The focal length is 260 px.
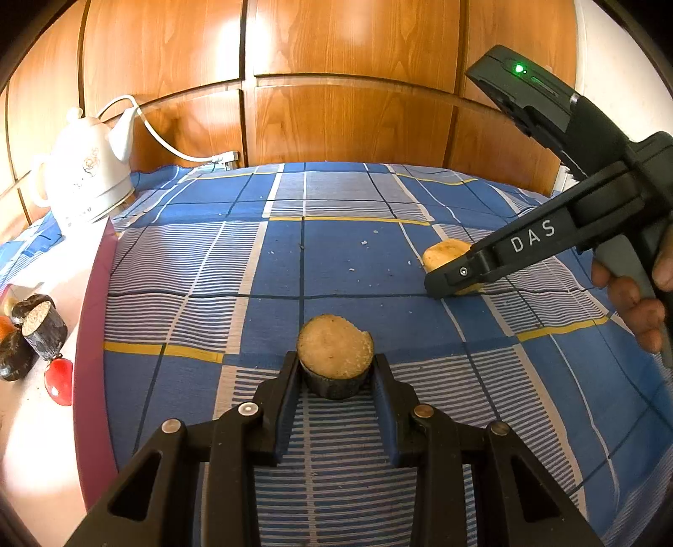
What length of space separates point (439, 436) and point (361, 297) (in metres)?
0.111

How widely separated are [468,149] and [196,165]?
0.537m

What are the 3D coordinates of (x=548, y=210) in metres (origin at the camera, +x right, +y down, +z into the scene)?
(0.076, -0.029, 0.065)

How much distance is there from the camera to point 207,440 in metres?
0.064

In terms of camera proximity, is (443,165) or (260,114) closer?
(260,114)

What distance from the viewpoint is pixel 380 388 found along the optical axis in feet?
0.298

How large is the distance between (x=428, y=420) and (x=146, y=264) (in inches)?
8.77

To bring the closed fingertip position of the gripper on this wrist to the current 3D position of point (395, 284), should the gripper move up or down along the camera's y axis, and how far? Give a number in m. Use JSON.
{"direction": "up", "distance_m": 0.041}

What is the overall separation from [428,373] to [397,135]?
0.437 m

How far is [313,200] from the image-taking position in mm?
275

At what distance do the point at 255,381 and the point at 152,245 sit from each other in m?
0.176

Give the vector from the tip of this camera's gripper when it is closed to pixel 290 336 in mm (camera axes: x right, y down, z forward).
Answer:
(-23, -11, 6)

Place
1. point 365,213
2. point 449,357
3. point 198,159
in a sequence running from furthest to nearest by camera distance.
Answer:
point 198,159, point 365,213, point 449,357

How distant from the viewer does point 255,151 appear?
15.70 inches

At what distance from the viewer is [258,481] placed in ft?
0.255

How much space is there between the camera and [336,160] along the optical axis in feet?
1.398

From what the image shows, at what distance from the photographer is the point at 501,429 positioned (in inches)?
2.37

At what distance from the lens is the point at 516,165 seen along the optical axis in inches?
17.30

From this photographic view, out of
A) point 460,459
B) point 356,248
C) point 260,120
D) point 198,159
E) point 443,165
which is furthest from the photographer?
point 443,165

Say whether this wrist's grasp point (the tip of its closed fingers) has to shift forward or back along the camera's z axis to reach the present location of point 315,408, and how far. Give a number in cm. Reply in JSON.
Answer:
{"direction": "back", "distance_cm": 2.5}

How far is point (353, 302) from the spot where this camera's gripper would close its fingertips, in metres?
0.043

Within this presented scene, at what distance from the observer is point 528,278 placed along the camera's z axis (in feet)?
0.640

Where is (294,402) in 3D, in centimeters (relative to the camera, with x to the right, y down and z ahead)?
(-1.5, 4.2, 9.2)

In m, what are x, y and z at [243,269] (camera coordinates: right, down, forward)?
(-0.066, -0.018, 0.178)

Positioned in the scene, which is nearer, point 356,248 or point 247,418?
point 247,418

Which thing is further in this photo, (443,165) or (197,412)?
(443,165)

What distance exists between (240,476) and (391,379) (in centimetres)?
6.6
